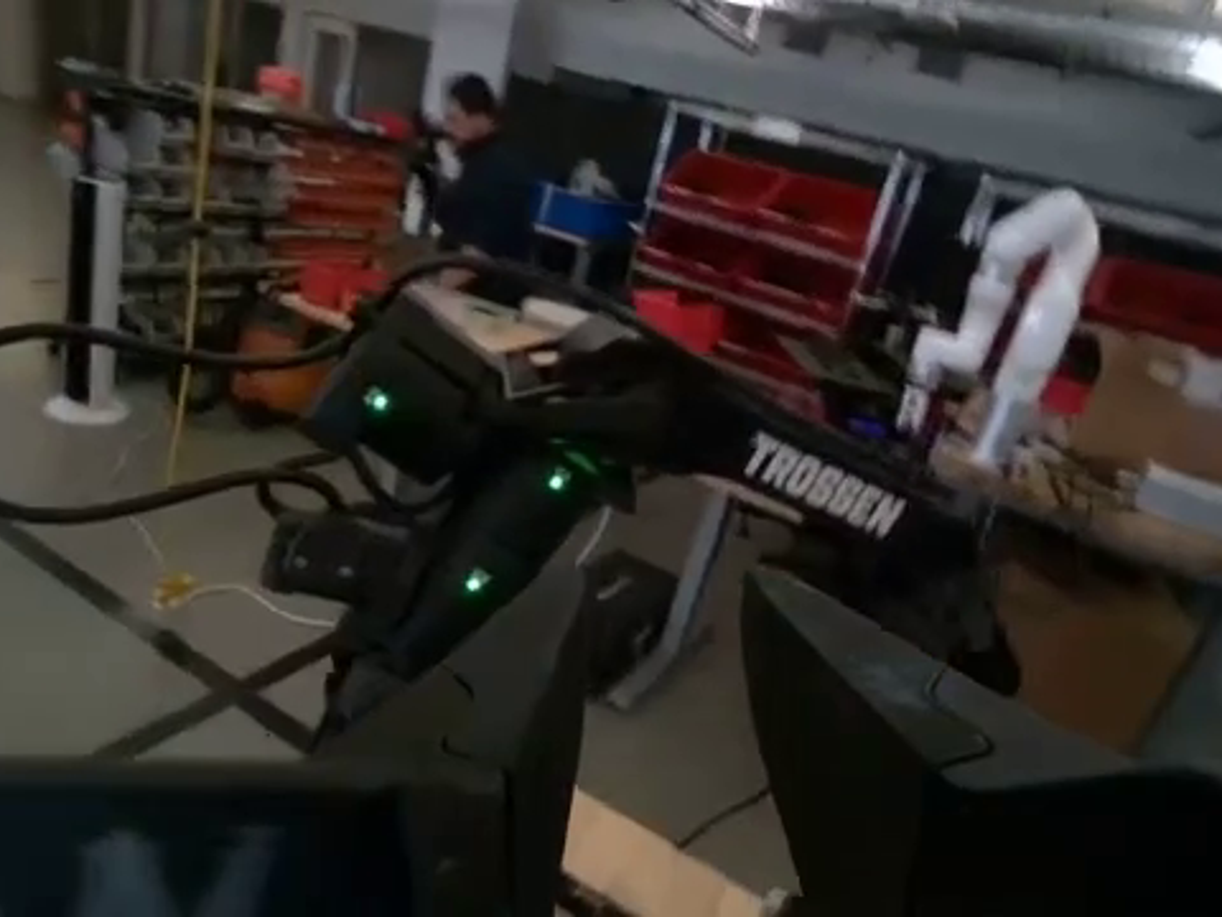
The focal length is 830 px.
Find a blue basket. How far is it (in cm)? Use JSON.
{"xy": [586, 217], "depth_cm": 446.4}
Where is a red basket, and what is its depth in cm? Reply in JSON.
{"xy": [716, 182], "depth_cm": 420.8}
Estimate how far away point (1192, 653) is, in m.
1.87
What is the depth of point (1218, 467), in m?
2.00
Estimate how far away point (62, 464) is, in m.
2.88
